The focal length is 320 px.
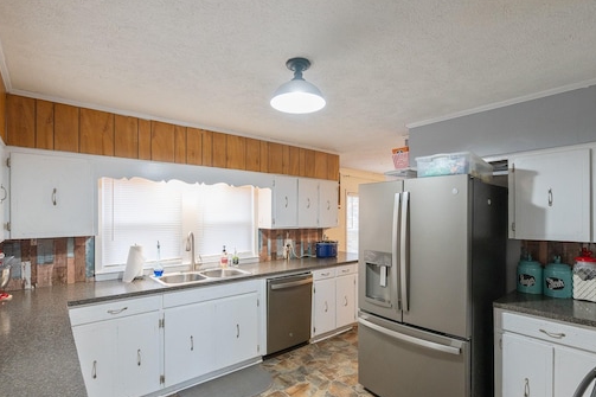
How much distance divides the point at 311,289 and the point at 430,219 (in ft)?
5.85

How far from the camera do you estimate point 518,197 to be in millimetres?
2293

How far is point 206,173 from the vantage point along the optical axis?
3.32m

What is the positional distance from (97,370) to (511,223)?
10.4 feet

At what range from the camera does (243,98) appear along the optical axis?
256 cm

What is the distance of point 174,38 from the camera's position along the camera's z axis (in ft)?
5.67

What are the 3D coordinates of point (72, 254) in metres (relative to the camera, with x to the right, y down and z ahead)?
(-1.89, 0.48, 2.72)

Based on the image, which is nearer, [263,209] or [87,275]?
[87,275]

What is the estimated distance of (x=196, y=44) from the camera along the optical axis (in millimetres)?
1781

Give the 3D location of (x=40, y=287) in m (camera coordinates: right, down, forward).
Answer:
(-2.04, 0.71, 2.56)

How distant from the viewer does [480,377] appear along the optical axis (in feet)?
6.77

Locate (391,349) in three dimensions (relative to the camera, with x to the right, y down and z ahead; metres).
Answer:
(0.72, 1.15, 2.34)

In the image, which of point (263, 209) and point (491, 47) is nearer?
point (491, 47)

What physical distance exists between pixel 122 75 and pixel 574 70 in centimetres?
289

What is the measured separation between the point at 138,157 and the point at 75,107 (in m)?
0.57

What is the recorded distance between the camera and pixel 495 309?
2.06 metres

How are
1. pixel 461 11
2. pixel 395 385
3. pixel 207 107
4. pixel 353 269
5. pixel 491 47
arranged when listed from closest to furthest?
1. pixel 461 11
2. pixel 491 47
3. pixel 395 385
4. pixel 207 107
5. pixel 353 269

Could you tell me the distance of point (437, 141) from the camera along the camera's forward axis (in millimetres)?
2939

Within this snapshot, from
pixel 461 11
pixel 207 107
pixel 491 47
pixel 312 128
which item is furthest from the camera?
pixel 312 128

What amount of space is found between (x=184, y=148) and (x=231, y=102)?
0.86 meters

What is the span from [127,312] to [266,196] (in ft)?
6.47

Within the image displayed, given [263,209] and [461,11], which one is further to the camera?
[263,209]

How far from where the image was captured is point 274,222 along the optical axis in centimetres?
378
